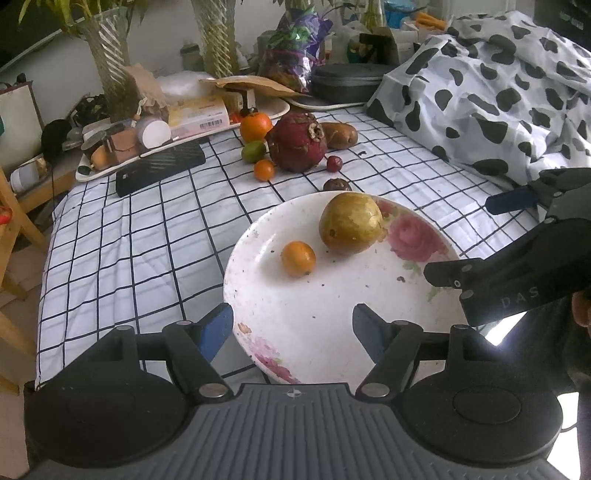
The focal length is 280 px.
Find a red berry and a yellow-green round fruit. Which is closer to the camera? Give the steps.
Red berry: pixel (334, 163), depth: about 34.9 cm
Yellow-green round fruit: pixel (350, 222), depth: about 22.0 cm
Compare the depths: 22.0 < 34.9
Answer: yellow-green round fruit
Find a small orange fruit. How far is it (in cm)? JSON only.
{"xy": [264, 170], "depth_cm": 33.6}
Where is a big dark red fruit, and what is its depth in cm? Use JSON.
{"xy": [297, 142], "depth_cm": 31.5}
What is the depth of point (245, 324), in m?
0.195
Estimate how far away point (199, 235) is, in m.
0.287
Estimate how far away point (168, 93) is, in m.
0.449
